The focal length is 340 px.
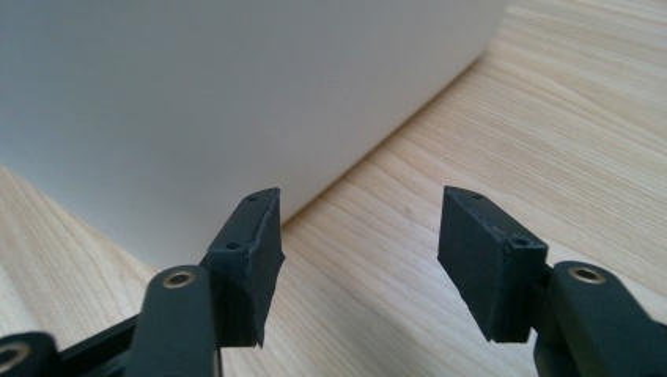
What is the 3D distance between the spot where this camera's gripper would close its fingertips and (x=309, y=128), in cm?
4.5

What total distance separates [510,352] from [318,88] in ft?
0.406

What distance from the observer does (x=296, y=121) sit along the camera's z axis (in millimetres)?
130

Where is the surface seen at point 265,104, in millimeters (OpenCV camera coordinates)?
(-22, -27, 109)

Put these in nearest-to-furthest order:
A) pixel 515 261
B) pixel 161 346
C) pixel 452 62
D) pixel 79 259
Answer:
pixel 161 346
pixel 515 261
pixel 79 259
pixel 452 62

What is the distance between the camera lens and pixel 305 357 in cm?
13.2

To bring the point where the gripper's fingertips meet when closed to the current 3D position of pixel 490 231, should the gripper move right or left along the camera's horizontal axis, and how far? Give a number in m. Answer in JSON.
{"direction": "right", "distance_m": 0.026}

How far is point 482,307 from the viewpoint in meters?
0.078

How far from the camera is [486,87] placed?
218mm

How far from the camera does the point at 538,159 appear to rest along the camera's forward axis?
18.3 cm

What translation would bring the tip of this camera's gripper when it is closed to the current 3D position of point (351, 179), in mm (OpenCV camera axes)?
(1, -11, 69)

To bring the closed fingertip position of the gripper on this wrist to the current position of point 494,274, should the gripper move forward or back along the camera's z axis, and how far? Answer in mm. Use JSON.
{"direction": "back", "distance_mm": 39}

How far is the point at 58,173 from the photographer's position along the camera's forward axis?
0.082 metres

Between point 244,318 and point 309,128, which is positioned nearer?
point 244,318

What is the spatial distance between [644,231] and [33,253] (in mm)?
281

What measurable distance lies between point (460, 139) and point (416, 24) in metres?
0.068

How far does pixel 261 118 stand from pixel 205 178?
27 mm

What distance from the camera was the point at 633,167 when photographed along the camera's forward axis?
176 mm

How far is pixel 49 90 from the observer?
8.8 cm

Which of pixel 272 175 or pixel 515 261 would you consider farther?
pixel 272 175

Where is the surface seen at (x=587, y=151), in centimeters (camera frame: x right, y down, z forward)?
(13.7, -2.0, 18.3)

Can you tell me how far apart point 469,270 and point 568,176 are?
12.9 centimetres

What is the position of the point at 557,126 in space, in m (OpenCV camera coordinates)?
(0.129, -0.035, 0.195)

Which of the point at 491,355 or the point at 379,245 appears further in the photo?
the point at 379,245

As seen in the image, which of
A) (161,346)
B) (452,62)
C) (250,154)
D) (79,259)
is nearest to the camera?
(161,346)

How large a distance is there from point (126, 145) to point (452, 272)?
3.78 inches

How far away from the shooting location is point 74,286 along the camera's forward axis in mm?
146
